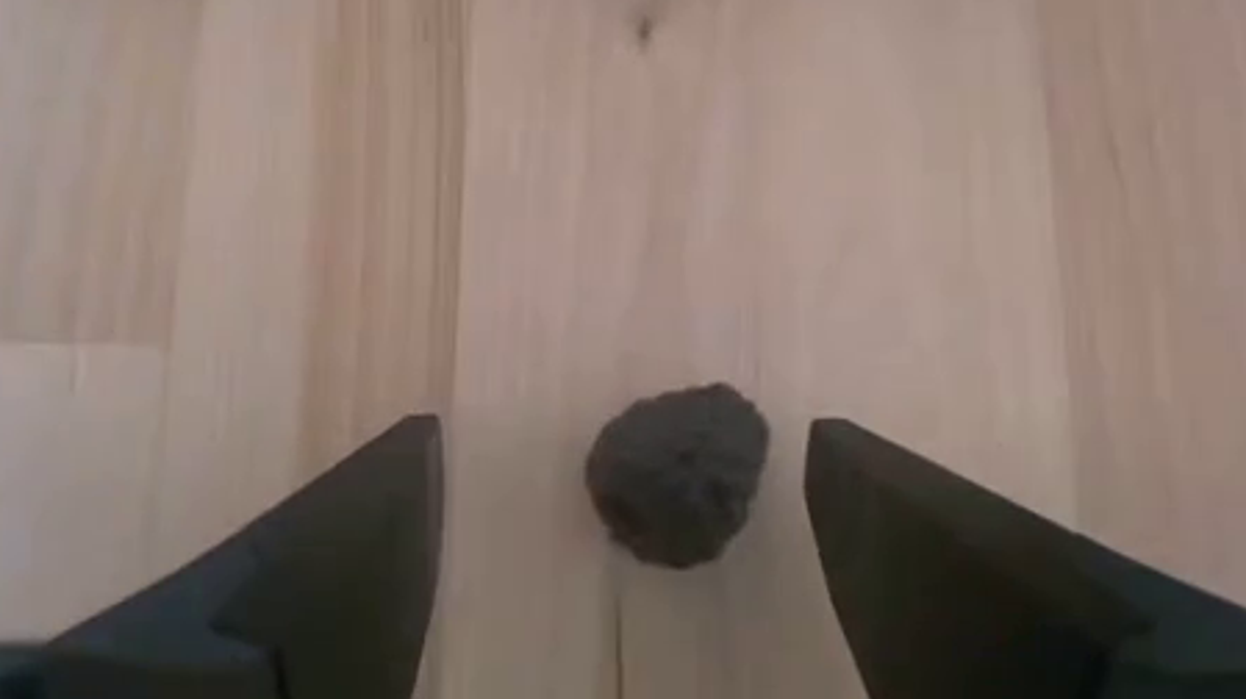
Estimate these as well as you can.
> Where along the depth axis is the small dark lumpy berry at (x=678, y=456), counting from the camera (mm)?
119 mm
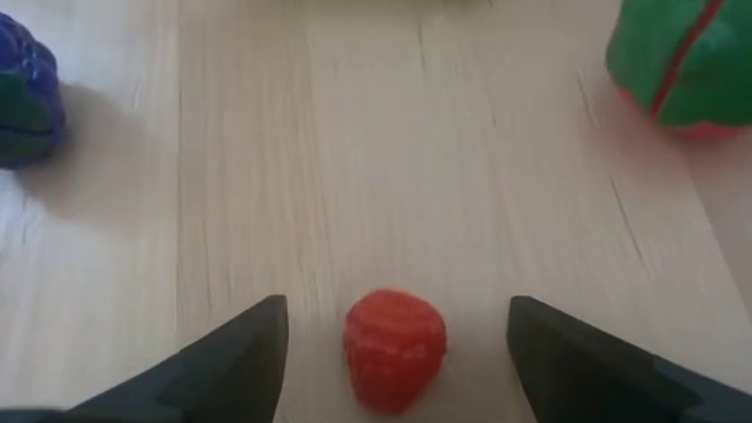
> Where along the depth axis is the red berry, counting from the camera (mm)?
96 mm
